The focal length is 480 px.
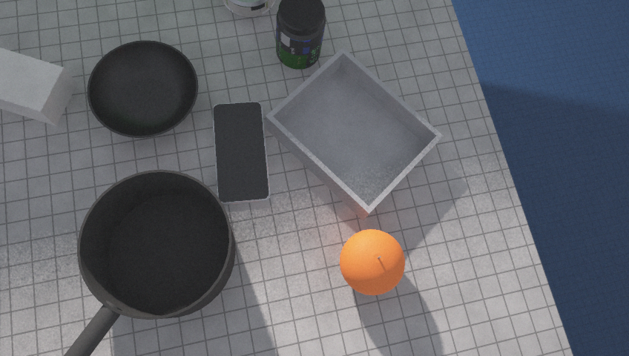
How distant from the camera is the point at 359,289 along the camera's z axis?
1.956 ft

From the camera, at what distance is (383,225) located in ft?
2.205

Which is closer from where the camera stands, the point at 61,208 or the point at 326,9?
the point at 61,208

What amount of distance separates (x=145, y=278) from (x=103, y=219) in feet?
0.305

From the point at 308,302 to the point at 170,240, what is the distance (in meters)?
0.199

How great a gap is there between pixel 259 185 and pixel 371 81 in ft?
0.713

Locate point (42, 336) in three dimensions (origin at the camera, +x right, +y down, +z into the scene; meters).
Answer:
(-0.334, 0.195, 0.595)

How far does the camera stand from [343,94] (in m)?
0.722

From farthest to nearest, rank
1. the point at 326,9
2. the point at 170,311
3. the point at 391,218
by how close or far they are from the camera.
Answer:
the point at 326,9, the point at 391,218, the point at 170,311

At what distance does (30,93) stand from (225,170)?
0.890 feet

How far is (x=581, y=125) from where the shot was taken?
5.501ft

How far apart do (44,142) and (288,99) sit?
13.45 inches

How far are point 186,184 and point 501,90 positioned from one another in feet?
4.566

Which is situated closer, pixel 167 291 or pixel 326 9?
pixel 167 291

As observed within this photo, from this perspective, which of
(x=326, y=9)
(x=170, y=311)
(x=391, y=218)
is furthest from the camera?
(x=326, y=9)

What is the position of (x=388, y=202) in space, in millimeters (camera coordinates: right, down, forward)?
(104, 34, 682)

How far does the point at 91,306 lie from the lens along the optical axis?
61.0 centimetres

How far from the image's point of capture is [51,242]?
2.061ft

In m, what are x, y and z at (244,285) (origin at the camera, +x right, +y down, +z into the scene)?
(-0.092, 0.141, 0.633)

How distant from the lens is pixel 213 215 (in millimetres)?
652

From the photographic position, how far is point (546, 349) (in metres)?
0.641

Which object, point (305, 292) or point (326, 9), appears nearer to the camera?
point (305, 292)

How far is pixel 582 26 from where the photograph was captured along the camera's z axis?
1.799 m
